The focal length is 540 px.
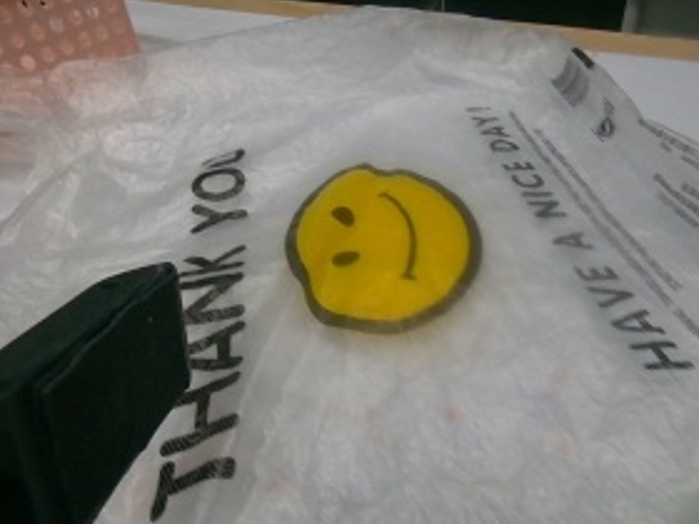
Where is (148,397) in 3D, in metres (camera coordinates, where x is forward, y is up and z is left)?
(0.081, -0.020, 0.029)

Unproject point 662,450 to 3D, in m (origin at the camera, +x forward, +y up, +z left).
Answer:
(0.153, -0.057, -0.094)

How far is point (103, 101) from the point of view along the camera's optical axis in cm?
40.0

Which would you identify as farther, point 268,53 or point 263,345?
point 268,53

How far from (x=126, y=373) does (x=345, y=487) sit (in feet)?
0.36

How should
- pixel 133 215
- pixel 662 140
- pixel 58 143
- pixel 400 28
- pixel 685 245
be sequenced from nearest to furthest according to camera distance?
pixel 685 245 < pixel 662 140 < pixel 133 215 < pixel 58 143 < pixel 400 28

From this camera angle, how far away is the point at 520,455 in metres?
0.16

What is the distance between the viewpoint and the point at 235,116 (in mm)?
364

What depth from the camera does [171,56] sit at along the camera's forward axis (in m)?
0.43

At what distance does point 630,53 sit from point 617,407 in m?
0.33

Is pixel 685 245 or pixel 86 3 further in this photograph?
pixel 86 3

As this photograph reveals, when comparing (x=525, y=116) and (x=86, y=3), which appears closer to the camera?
(x=525, y=116)

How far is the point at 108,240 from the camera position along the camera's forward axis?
0.28m

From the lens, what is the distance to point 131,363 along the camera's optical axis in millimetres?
76

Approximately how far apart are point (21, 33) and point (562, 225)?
36.6 centimetres

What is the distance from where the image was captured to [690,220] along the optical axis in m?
0.21

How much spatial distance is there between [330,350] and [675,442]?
12.0 centimetres

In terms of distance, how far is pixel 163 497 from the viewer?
0.18 m

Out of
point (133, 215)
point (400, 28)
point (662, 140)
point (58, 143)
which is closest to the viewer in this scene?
point (662, 140)

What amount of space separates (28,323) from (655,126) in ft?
1.03

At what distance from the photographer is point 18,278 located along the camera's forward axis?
27.0 centimetres

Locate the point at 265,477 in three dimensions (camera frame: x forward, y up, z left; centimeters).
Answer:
(17.5, -6.9, 2.6)

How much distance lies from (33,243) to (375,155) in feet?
0.59
